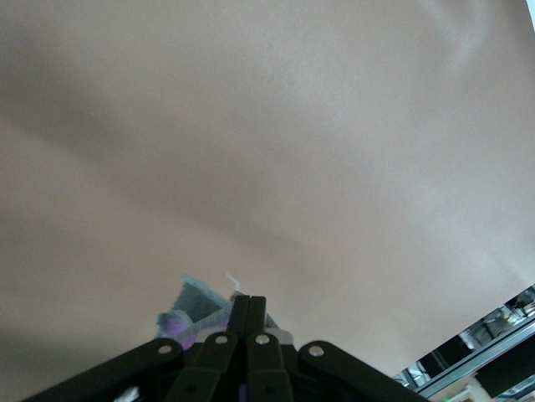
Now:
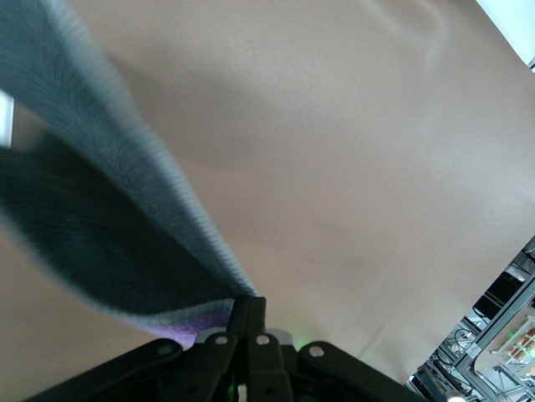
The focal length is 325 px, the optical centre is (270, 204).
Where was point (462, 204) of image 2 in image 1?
[439, 249]
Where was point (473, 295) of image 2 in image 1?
[422, 349]
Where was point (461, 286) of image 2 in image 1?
[411, 337]
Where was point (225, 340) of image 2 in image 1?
on the gripper
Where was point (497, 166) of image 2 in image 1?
[488, 219]
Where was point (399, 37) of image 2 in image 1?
[428, 18]
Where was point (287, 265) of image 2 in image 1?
[223, 255]
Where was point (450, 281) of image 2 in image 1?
[403, 328]
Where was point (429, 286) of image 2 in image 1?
[379, 326]
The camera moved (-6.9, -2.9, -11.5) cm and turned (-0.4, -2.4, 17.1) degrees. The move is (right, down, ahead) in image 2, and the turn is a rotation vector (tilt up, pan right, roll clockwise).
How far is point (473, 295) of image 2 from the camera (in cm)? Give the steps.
In image 1: (422, 349)
Lens distortion: small
Corrected for the turn = (422, 349) rotated by (0.4, 2.4, -17.1) degrees = (475, 296)
Shift in x = 475 - 473 = 2 px, too small to triangulate
Depth by eye ≈ 129.2 cm
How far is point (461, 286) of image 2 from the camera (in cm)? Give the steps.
In image 1: (411, 337)
Lens distortion: small
Corrected for the turn = (411, 337) rotated by (0.4, 2.4, -17.1) degrees = (460, 287)
Shift in x = 460 - 461 = -1 px, too small to triangulate
Depth by eye ≈ 119.6 cm
